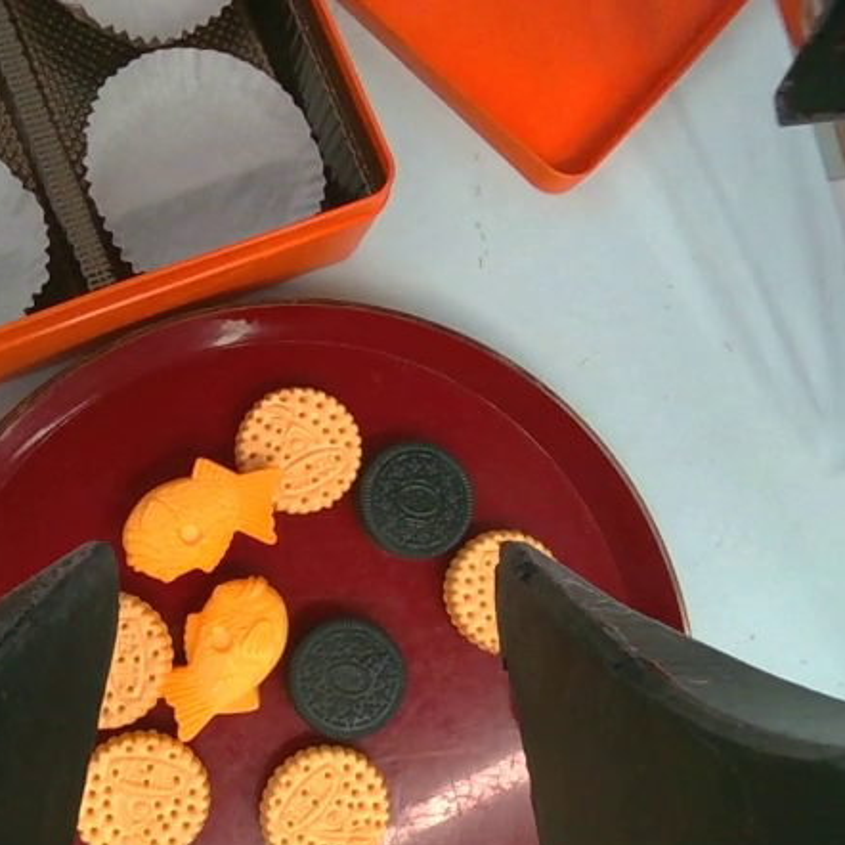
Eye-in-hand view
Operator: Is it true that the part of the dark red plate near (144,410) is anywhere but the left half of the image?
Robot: no
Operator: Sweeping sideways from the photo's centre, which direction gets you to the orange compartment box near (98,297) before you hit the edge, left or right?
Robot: left
